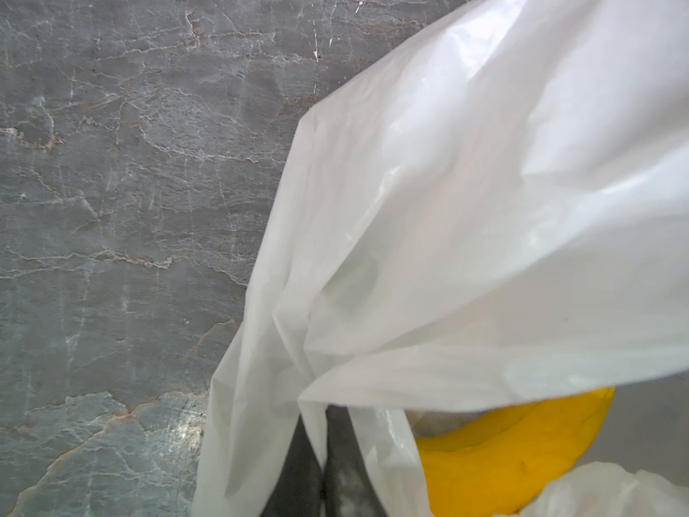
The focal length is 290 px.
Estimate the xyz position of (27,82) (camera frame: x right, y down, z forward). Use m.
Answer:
(-0.163, -0.084, 0.133)

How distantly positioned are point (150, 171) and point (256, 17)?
0.105 metres

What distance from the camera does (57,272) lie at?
12.8 centimetres

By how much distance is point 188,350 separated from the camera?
137mm

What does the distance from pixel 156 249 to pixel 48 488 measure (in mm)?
106

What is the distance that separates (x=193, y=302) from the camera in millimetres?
140

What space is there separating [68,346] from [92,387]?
0.069 ft

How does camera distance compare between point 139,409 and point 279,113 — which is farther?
point 279,113

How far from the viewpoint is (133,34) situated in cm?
14.6

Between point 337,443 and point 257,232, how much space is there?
10.6 centimetres

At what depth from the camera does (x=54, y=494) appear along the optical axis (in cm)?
12.1

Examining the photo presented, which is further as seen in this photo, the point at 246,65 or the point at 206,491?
the point at 246,65

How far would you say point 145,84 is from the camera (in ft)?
0.476

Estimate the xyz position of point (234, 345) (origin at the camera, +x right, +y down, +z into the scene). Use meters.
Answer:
(-0.056, 0.040, 0.142)

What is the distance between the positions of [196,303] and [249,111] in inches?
3.97

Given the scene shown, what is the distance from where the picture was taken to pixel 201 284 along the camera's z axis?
142 millimetres

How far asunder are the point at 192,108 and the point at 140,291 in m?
0.094

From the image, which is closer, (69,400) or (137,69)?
(69,400)

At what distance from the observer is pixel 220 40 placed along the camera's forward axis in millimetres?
156

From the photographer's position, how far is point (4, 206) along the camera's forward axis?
126 millimetres

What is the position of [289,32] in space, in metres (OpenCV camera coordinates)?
(-0.033, -0.126, 0.165)
